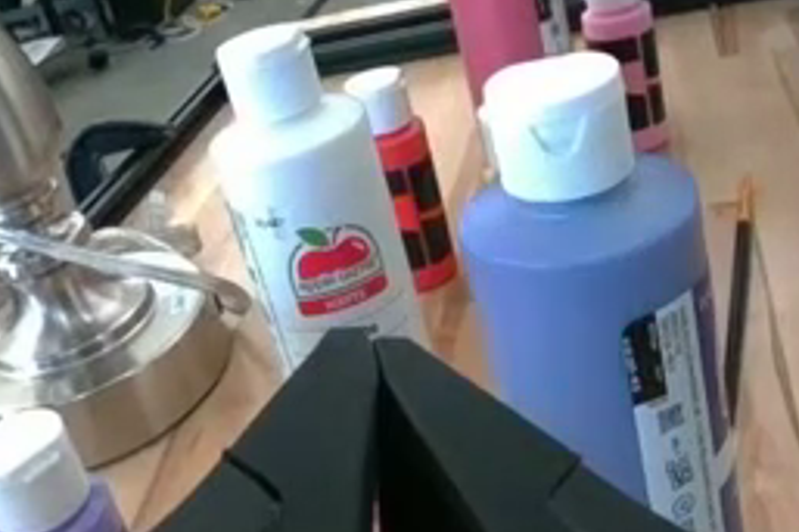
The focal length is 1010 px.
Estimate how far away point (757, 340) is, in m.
0.360
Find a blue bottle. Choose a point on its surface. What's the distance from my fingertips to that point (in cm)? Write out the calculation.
Where the fingertips would meet: at (373, 375), depth ≈ 11.0 cm
Blue bottle: at (598, 303), depth ≈ 20.7 cm
Ahead = object depth - fingertip depth = 20.7 - 11.0 = 9.7 cm
Right of the fingertips ≈ 5.6 cm
Down from the fingertips ≈ 0.2 cm
Straight-line distance = √(ahead² + right² + down²) = √(9.7² + 5.6² + 0.2²) = 11.2 cm
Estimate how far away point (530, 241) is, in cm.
21.4
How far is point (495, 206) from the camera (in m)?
0.227
